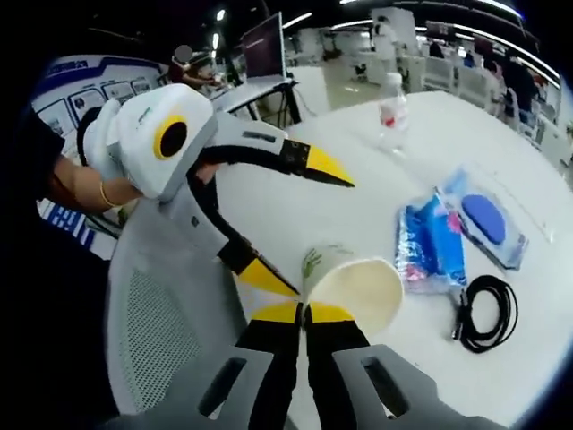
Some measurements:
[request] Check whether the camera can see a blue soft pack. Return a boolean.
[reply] true
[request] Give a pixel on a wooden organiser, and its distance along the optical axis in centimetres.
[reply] not visible
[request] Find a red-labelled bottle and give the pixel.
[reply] (392, 112)
